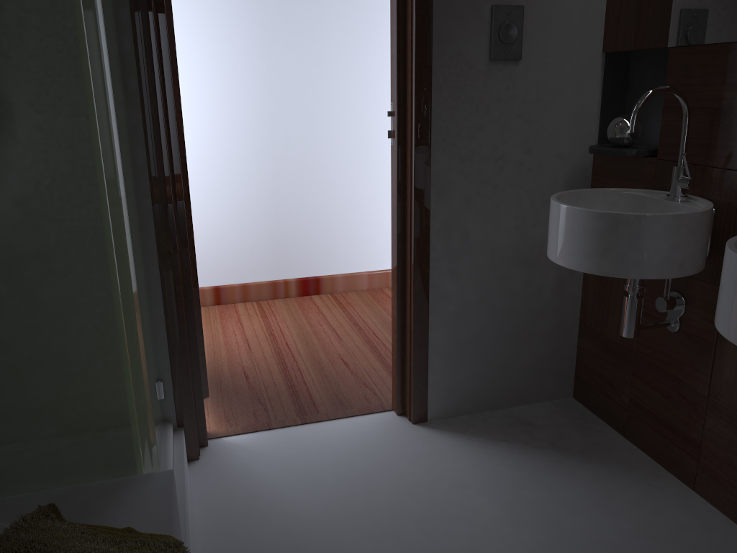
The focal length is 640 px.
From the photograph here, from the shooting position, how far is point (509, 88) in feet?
6.78

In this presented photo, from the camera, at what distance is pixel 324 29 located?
11.1ft

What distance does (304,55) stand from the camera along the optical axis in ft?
11.1

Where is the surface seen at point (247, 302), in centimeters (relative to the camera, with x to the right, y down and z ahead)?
(-69, 15, 364)

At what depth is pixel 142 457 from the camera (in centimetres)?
127

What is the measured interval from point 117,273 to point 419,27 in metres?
1.24

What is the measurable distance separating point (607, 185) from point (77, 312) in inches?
67.5

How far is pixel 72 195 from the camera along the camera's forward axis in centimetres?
110

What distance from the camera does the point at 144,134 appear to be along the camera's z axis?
70.7 inches

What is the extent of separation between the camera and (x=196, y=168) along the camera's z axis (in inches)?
133

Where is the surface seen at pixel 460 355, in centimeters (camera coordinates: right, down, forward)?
(33, 28, 229)

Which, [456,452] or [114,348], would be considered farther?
[456,452]

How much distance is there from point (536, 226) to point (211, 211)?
1904mm

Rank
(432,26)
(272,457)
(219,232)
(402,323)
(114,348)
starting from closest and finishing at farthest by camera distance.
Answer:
(114,348), (432,26), (272,457), (402,323), (219,232)

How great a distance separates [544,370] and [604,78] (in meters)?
1.06

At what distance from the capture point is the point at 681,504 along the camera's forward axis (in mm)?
1855

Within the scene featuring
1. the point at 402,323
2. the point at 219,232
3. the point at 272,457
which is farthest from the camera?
the point at 219,232

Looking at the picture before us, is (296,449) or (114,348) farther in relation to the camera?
(296,449)

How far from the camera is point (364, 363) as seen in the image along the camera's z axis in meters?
2.81

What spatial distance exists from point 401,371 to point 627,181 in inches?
39.5

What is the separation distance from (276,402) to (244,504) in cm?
62

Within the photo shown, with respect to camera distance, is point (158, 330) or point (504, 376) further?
point (504, 376)

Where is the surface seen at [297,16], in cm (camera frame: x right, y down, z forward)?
(-37, -135, 332)
